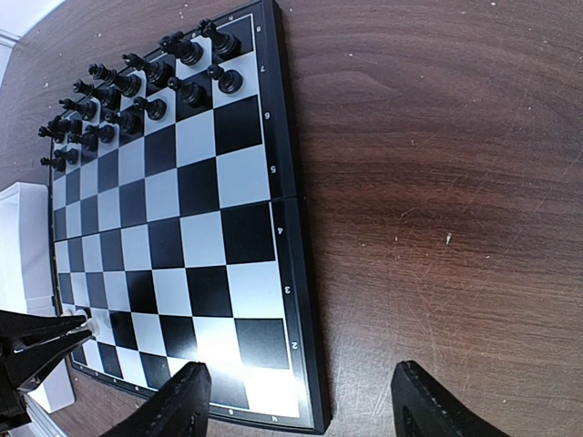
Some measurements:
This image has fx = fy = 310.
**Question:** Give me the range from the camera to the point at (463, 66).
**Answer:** 14.5 cm

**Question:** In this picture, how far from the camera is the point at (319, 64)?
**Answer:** 17.4 cm

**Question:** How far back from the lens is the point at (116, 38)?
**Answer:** 25.4 cm

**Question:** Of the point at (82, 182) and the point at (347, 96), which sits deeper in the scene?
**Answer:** the point at (82, 182)

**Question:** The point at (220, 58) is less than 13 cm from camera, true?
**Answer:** no

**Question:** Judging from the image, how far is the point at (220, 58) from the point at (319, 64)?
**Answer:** 6.5 cm

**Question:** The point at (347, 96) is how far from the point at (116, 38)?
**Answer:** 26.7 cm

